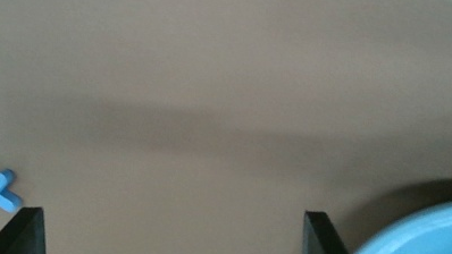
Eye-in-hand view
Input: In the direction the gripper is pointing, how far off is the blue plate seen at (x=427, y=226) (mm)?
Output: Looks like 84 millimeters.
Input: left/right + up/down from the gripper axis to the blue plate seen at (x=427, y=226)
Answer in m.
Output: It's 0.140 meters to the right and 0.038 meters down.
